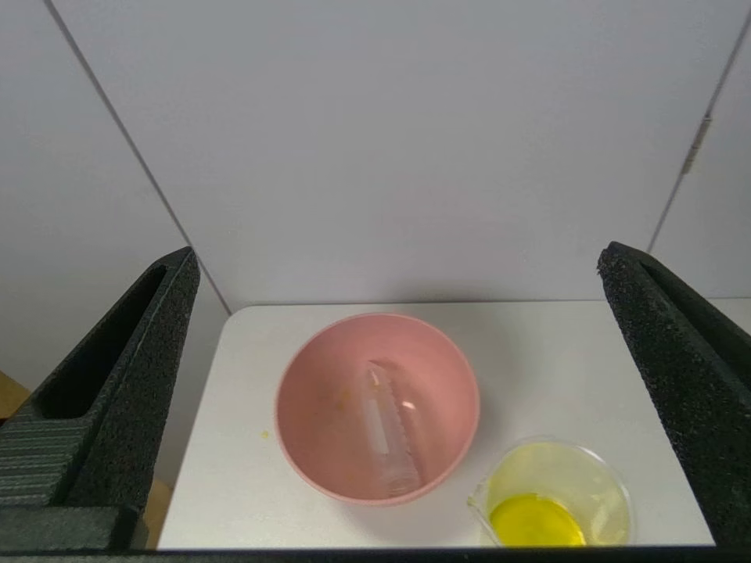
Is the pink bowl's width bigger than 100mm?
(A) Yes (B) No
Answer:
A
